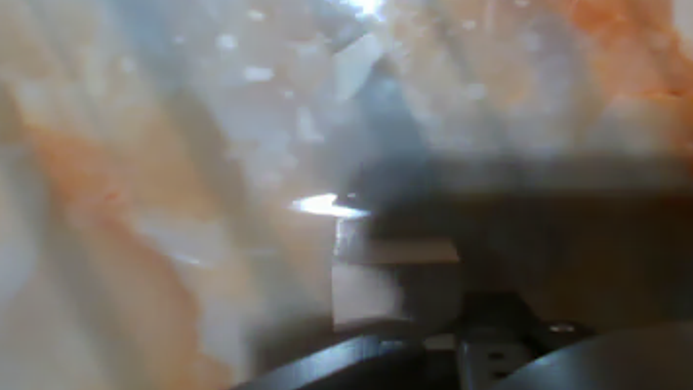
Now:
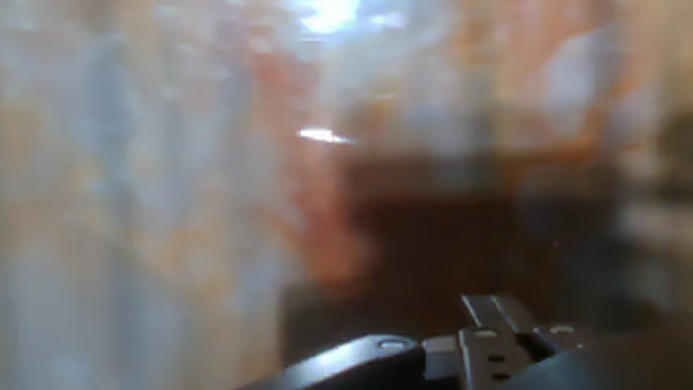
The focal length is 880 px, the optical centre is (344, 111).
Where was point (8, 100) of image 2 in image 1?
[260, 185]
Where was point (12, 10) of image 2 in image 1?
[223, 63]
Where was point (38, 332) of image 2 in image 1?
out of view
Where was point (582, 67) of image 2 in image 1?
out of view
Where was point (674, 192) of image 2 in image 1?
out of view
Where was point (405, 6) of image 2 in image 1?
out of view
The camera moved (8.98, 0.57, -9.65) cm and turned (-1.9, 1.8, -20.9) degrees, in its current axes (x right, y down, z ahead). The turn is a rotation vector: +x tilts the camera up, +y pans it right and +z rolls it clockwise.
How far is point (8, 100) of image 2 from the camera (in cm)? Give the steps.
Match in image 1: (260, 185)
Lens distortion: small
Corrected for the turn = (260, 185) rotated by (1.9, -1.8, 20.9) degrees = (217, 117)
Disparity in x = 217 − 8 = 209 px
Pixels from centre = 217 − 344 = -127 px
Depth = (focal length × move right − pixels from centre × move ahead) ÷ disparity = (880 × 8.98 − (-127) × (-9.65)) ÷ 209 = (7902.4 − 1225.55) ÷ 209 = 6676.85 ÷ 209 = 31.9 cm
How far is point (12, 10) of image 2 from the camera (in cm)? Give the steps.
Match in image 1: (223, 63)
Lens distortion: small
Corrected for the turn = (223, 63) rotated by (1.9, -1.8, 20.9) degrees = (226, -11)
Disparity in x = 226 − 12 = 214 px
Pixels from centre = 226 − 344 = -118 px
Depth = (focal length × move right − pixels from centre × move ahead) ÷ disparity = (880 × 8.98 − (-118) × (-9.65)) ÷ 214 = (7902.4 − 1138.7) ÷ 214 = 6763.7 ÷ 214 = 31.6 cm
